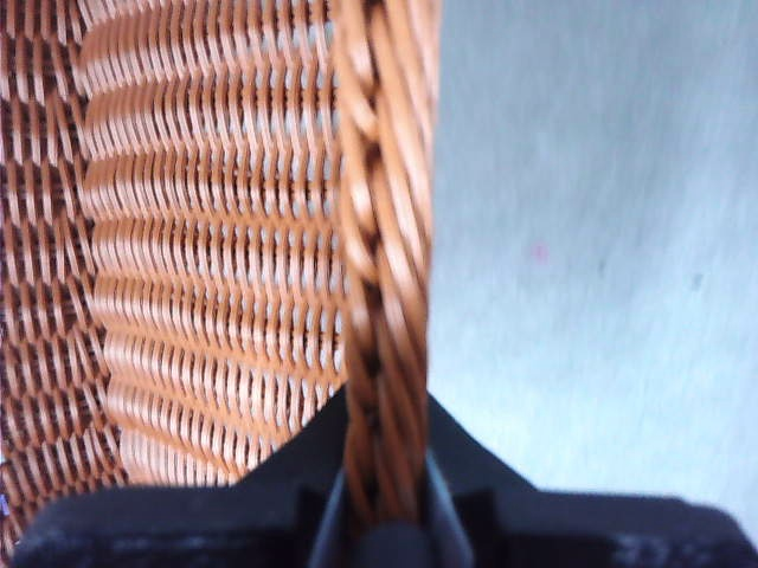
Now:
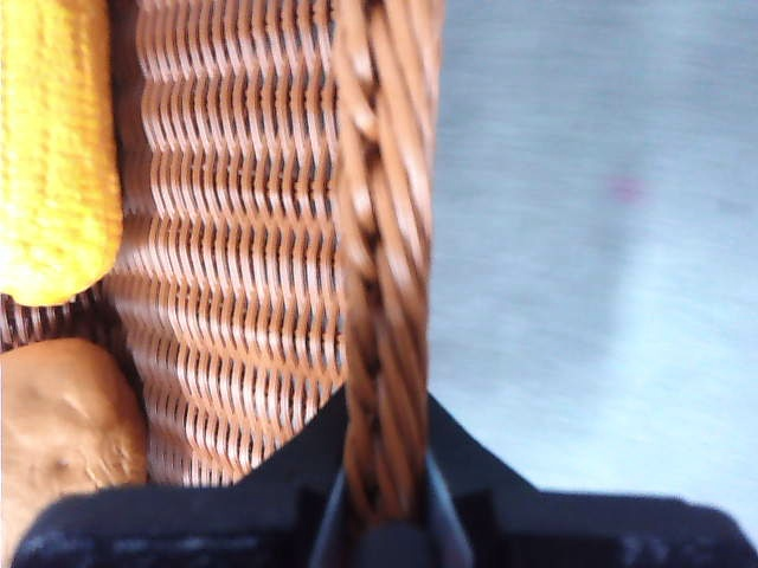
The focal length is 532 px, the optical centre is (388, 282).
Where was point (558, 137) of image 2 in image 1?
[503, 220]
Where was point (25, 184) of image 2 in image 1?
hidden
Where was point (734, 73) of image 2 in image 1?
[604, 195]
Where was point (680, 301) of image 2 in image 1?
[571, 326]
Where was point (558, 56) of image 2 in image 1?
[506, 174]
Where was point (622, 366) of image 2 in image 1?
[535, 366]
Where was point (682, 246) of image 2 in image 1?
[573, 292]
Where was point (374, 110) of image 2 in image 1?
moved
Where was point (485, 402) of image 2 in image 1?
[447, 387]
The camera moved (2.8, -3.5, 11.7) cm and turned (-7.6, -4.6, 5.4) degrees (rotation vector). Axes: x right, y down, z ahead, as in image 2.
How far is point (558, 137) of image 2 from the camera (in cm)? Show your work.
Same point in image 1: (503, 220)
Lens distortion: small
With the camera's turn undone = (503, 220) rotated by (7.6, 4.6, -5.4) degrees = (542, 132)
Parallax in x = 542 - 558 = -16 px
Pixels from centre = 542 - 388 = 154 px
Depth = (focal length · move right - pixels from centre · move ahead) / parallax = (532 · 2.8 - 154 · 11.7) / (-16) = (1489.6 - 1801.8) / (-16) = -312.2 / (-16) = 19.5 cm
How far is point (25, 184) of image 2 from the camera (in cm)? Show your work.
Same point in image 1: hidden, so can't triangulate
Estimated depth ≈ 18.5 cm
